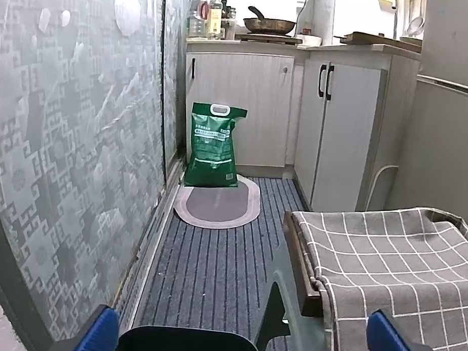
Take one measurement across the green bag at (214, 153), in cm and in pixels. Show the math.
Physical span: about 42.5 cm
Edge pixels: (210, 187), (220, 104)
Span in pixels = sqrt((220 - 210)^2 + (187 - 104)^2) = 84 px
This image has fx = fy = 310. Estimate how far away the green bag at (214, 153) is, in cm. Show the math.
Distance = focal length * physical span / span in pixels = 310 * 42.5 / 84 = 156.8 cm
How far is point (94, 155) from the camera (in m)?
0.549
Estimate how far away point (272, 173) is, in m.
1.719
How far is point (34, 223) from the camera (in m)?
0.359
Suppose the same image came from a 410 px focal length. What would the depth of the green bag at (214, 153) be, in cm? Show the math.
Distance = focal length * physical span / span in pixels = 410 * 42.5 / 84 = 207.4 cm
